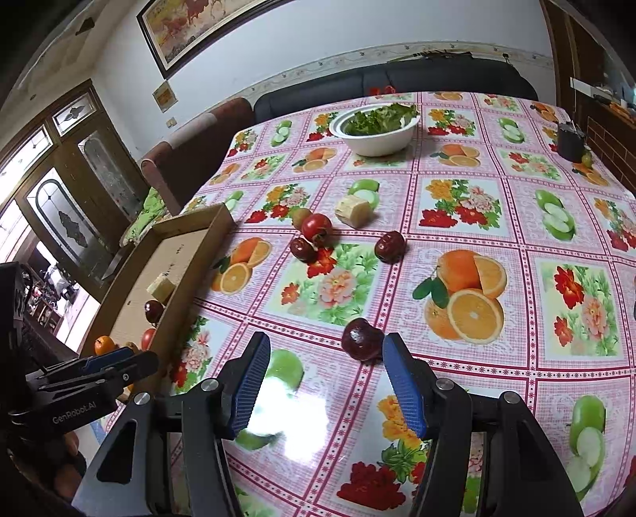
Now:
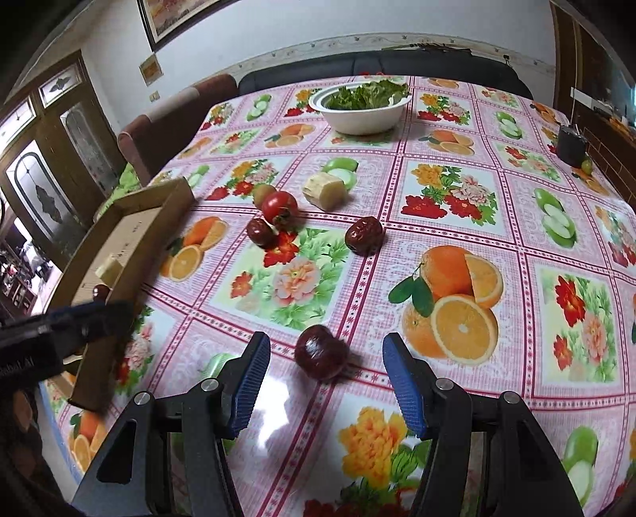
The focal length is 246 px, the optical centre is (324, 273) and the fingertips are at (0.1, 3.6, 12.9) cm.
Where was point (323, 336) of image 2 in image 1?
[364, 326]
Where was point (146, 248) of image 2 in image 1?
[195, 267]
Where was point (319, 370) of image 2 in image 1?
[362, 352]
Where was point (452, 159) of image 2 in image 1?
[460, 172]
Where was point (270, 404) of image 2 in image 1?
[321, 385]
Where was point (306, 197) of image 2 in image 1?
[338, 217]
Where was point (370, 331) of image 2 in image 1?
[399, 322]
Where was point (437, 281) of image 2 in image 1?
[450, 280]
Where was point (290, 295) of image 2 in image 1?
[332, 299]
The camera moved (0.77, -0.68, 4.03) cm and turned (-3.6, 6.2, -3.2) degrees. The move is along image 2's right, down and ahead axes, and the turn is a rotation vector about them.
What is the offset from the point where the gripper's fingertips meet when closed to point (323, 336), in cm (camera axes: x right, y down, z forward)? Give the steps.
Same point in image 1: (364, 326)
Lens distortion: small
With the camera's turn undone = (364, 326) rotated by (3.6, -6.2, 3.2) degrees = (334, 311)
Disparity in y = 311 - 336 = -25 px
Pixels from centre = 311 - 273 = 38 px
Depth = (focal length * move down - pixels from centre * move ahead) / disparity = (246 * (-0.68) - 38 * 4.03) / (-25) = (-167.28 - 153.14) / (-25) = -320.42 / (-25) = 12.8 cm
Right of the camera = (x - centre x) * depth / focal length = (323 - 324) * 12.8 / 246 = -0.1 cm
Down from the camera = (y - centre y) * depth / focal length = (336 - 273) * 12.8 / 246 = 3.3 cm
From the fingertips = (right, down, depth) - fingertips = (-0.1, 3.3, 12.8) - (0.1, 3.6, 12.9) = (-0.2, -0.3, -0.1) cm
Between the fingers? yes
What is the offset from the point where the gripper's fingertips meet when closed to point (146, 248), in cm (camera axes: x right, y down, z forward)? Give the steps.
Same point in image 1: (195, 267)
Lens distortion: too large to triangulate
Estimated depth: about 21.2 cm
Right of the camera: about -19.2 cm
Down from the camera: about -2.8 cm
From the fingertips = (right, down, depth) - fingertips = (-19.2, -2.8, 21.2) - (0.1, 3.6, 12.9) = (-19.3, -6.4, 8.3) cm
Between the fingers? no
